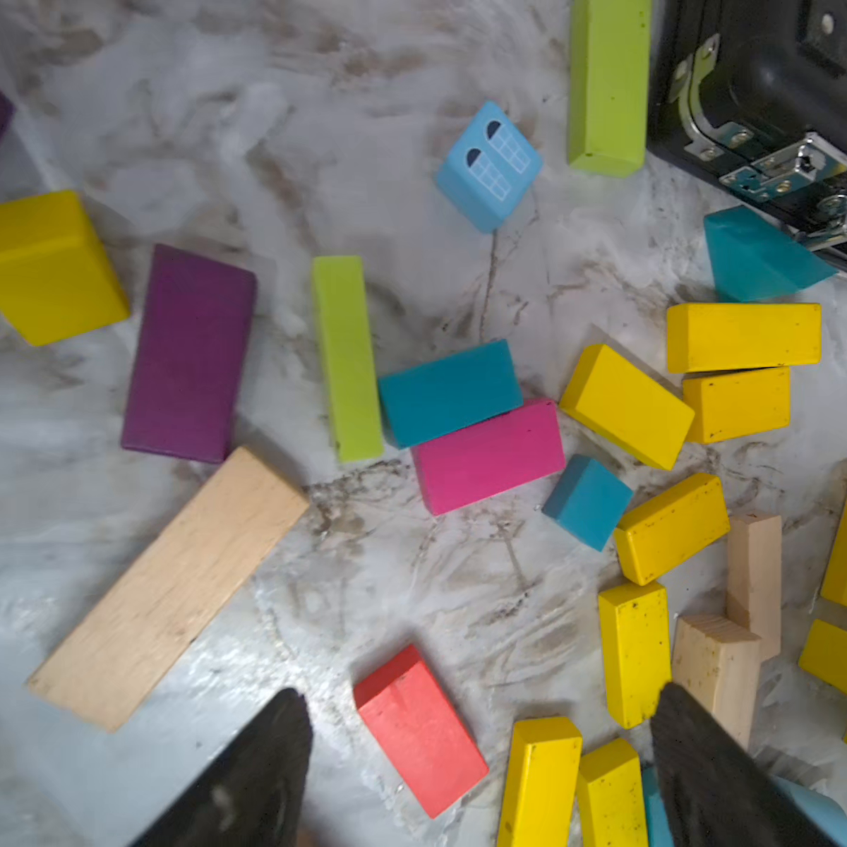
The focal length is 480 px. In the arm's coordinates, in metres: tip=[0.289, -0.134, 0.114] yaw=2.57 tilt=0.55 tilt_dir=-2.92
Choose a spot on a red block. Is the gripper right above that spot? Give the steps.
Red block: pixel (421, 725)
Where the gripper would land: (380, 554)
Gap right in the picture ~ 0.012 m
Gap up in the picture ~ -0.061 m
Picture right, in the arm's axes = (cos(yaw), sin(yaw)) = (cos(2.57), sin(2.57)) = (-0.841, 0.541)
Picture up, in the arm's axes = (-sin(yaw), cos(yaw)) = (-0.541, -0.841)
Move = gap right * picture right + gap up * picture up = 0.012 * (-0.841, 0.541) + (-0.061) * (-0.541, -0.841) = (0.023, 0.058) m
Target = tip + move = (0.289, -0.134) + (0.023, 0.058) = (0.312, -0.076) m
Length of the move = sqrt(0.023**2 + 0.058**2) = 0.062 m
Lined up (within 0.02 m)? 0.062 >= 0.02, so no
